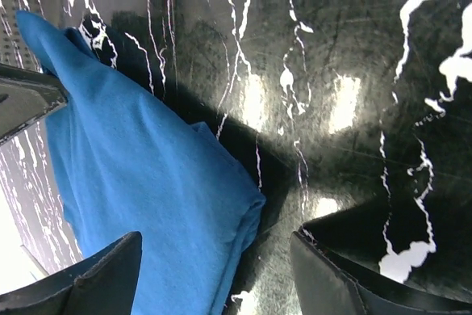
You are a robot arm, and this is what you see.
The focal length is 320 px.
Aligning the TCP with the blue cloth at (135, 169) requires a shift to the left.
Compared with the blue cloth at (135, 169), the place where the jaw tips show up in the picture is lower.
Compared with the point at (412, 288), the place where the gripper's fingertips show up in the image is higher.
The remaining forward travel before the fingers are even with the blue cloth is 5.6 cm.
